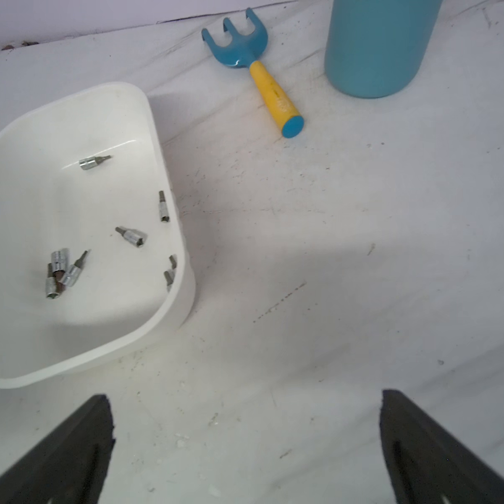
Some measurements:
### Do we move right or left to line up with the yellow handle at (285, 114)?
Right, no doubt.

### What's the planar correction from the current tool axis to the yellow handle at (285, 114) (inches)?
Move 1.6 inches to the right and 2.8 inches up.

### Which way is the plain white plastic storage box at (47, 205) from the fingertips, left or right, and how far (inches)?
Around 8.5 inches to the left.

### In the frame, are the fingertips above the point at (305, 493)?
Yes.

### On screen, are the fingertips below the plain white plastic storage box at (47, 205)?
Yes.

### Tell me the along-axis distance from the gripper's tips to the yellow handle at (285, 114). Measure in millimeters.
The yellow handle at (285, 114): 248 millimeters.

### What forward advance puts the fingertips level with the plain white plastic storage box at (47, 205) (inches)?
Approximately 9.1 inches.

